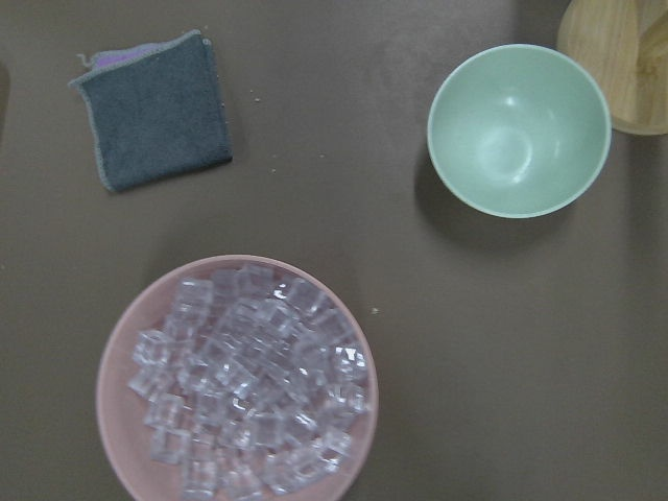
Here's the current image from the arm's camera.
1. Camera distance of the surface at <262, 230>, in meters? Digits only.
0.44
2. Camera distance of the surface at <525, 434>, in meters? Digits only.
0.40
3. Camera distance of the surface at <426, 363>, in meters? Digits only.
0.41
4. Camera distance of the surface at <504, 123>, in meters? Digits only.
0.41
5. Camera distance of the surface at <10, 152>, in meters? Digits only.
0.47
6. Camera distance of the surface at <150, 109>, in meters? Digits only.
0.45
